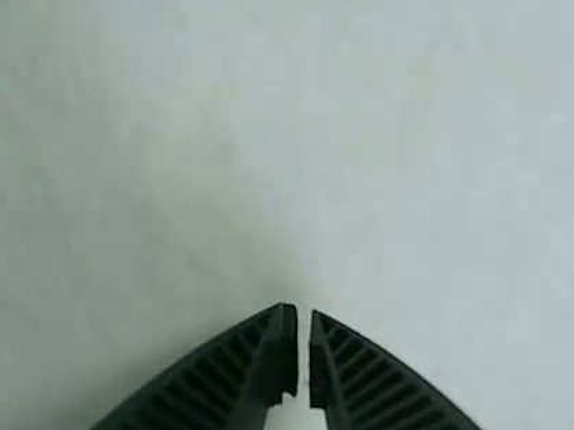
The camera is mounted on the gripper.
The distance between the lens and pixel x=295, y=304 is 13.3cm.
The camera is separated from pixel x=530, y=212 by 13.6cm.
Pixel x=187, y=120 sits 13.6cm from the camera.
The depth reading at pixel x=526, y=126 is 13.8cm.
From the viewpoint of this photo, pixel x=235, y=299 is 13.3cm away.
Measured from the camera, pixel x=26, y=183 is 13.4cm away.
